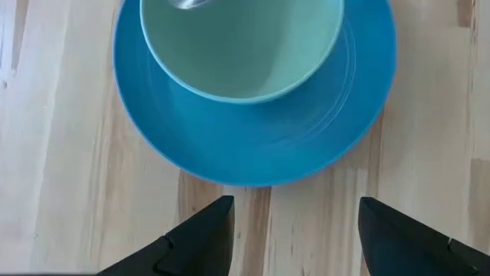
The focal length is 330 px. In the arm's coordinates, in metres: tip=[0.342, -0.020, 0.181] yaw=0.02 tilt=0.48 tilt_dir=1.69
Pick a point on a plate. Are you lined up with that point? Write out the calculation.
Plate: at (263, 144)
Where the gripper would land: (295, 203)
Error right in the picture: about -0.030 m
Error up in the picture: about 0.055 m
Picture right, in the arm's axes = (cos(yaw), sin(yaw)) = (cos(0.02), sin(0.02)) = (1.000, 0.020)
Picture up, in the arm's axes = (-sin(yaw), cos(yaw)) = (-0.020, 1.000)
Move = error right * picture right + error up * picture up = -0.030 * (1.000, 0.020) + 0.055 * (-0.020, 1.000) = (-0.031, 0.054) m
New position = tip + move = (0.342, -0.020) + (-0.031, 0.054) = (0.311, 0.034) m
Distance to move = sqrt((-0.031)^2 + 0.054^2) = 0.062 m
Lined up (within 0.02 m)? 0.062 >= 0.02, so no
